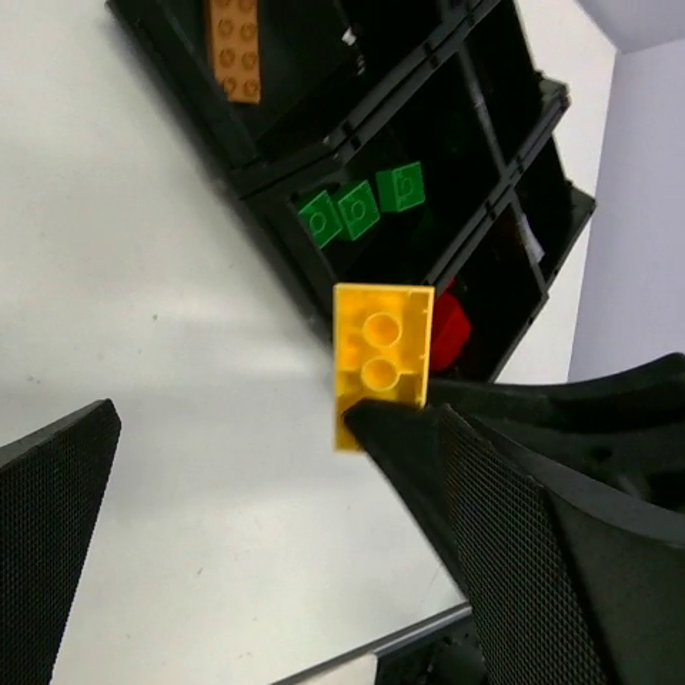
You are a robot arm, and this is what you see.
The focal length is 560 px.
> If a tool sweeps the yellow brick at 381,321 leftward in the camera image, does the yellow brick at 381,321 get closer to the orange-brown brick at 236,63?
yes
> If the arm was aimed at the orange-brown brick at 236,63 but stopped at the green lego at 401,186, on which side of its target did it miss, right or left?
right
